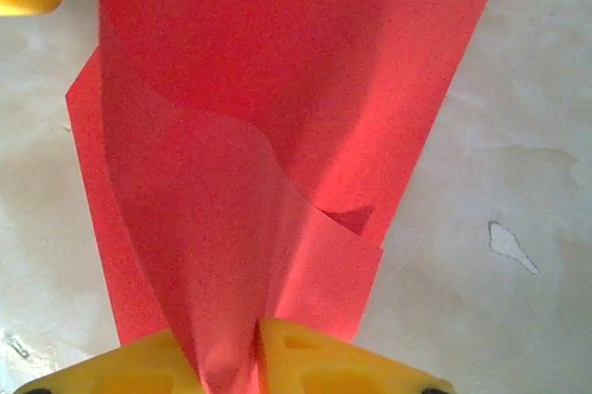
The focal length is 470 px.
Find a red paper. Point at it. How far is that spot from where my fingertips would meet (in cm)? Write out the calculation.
Where the fingertips would meet: pixel (239, 341), depth ≈ 9.3 cm
Red paper: pixel (205, 65), depth ≈ 12.4 cm
Forward = object depth - fingertip depth = 12.4 - 9.3 = 3.1 cm
Right of the fingertips ≈ -0.9 cm
Down from the fingertips ≈ -6.2 cm
Distance = √(forward² + right² + down²) = √(3.1² + (-0.9)² + (-6.2)²) = 7.0 cm
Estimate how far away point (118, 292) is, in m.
0.124
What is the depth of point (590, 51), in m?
0.131
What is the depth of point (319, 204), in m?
0.114
